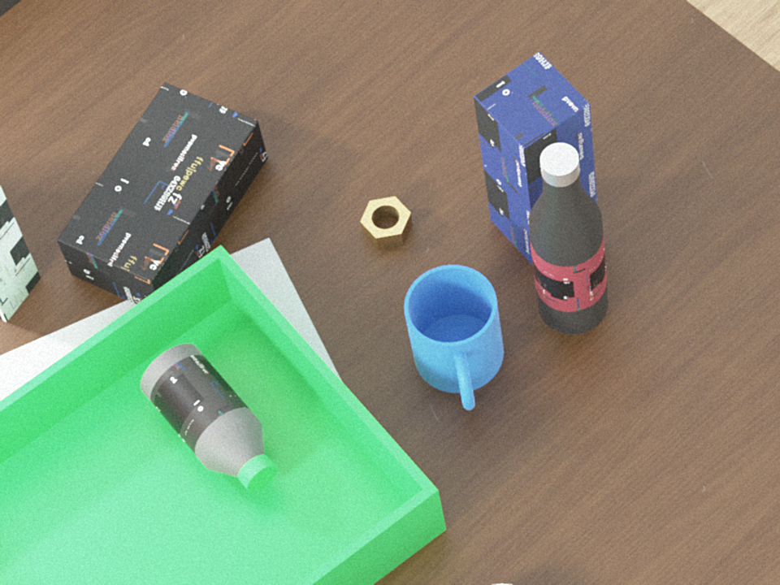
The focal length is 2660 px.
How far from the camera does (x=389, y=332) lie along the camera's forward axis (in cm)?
227.7

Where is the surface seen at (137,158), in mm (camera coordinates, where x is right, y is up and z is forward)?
(-220, 117, 2317)

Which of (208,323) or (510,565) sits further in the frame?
(208,323)

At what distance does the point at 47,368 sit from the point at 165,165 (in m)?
0.221

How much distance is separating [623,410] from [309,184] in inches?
14.19

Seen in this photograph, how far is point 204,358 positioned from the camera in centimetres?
222.9

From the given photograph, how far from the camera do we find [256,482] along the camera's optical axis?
7.155 feet

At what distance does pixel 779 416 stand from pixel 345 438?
1.185 ft

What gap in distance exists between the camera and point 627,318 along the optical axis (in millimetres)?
2259

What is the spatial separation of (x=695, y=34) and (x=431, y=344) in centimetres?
42.8

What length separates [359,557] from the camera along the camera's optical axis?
2108mm

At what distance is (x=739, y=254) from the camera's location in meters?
2.278

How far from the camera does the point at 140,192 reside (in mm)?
2299

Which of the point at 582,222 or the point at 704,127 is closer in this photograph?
the point at 582,222

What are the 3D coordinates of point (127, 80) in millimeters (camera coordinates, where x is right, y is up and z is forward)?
(-241, 195, 2437)

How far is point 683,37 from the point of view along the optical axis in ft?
7.858

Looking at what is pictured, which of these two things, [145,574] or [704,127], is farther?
[704,127]
